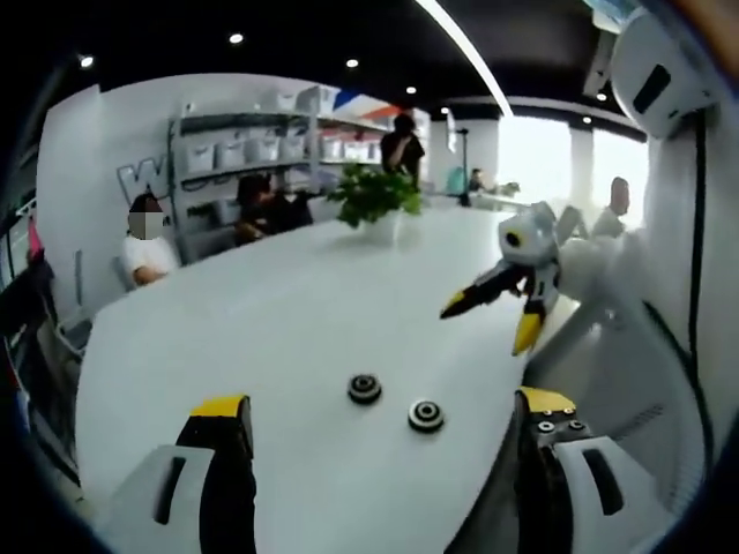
greater camera distance (the potted plant at (372, 196), the spot at pixel (525, 311)) = the potted plant at (372, 196)
camera-to-wheels at (364, 388) distance = 28.9 cm
range to the spot at pixel (281, 188) = 261.1 cm
the spot at pixel (550, 270) depth value = 25.9 cm
closer one (the spot at pixel (252, 166), the spot at pixel (248, 330)) = the spot at pixel (248, 330)
camera range to the spot at pixel (322, 350) = 38.9 cm
the spot at pixel (255, 142) z-depth = 171.1 cm
